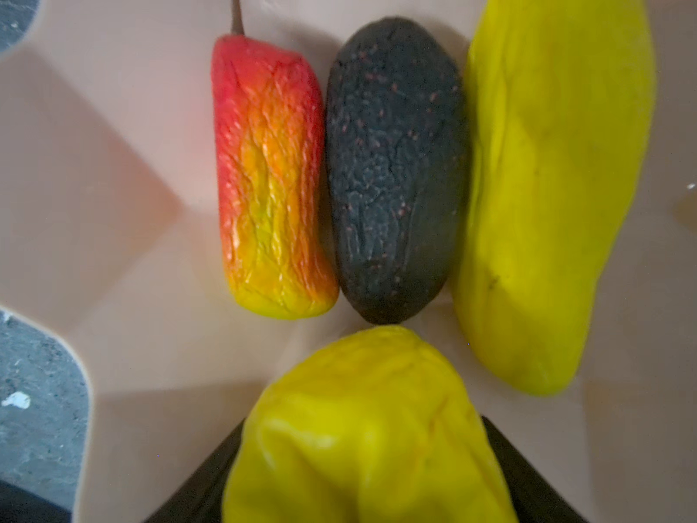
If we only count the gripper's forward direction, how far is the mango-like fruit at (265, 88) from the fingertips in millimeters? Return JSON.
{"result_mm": 28}
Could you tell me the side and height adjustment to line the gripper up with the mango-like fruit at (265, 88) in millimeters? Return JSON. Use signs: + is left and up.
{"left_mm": 28, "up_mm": 90}
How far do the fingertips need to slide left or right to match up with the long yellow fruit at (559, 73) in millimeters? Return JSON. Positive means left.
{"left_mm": -47}
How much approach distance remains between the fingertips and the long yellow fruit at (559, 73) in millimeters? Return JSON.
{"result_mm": 22}
